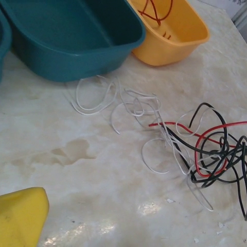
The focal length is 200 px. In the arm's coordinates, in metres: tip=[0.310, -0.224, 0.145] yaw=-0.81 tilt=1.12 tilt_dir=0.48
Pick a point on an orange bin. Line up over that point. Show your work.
Orange bin: at (184, 46)
Where the gripper would land: (79, 229)
Error right in the picture: about 0.096 m
Error up in the picture: about 0.255 m
Picture right, in the arm's axes = (cos(yaw), sin(yaw)) = (cos(-0.81), sin(-0.81)) = (0.689, -0.724)
Picture up, in the arm's axes = (-sin(yaw), cos(yaw)) = (0.724, 0.689)
Move = error right * picture right + error up * picture up = 0.096 * (0.689, -0.724) + 0.255 * (0.724, 0.689) = (0.251, 0.106) m
Goal = tip + move = (0.310, -0.224) + (0.251, 0.106) = (0.561, -0.118) m
Distance to move = sqrt(0.251^2 + 0.106^2) = 0.272 m
Lined up before moving (within 0.02 m)? 0.272 >= 0.02, so no
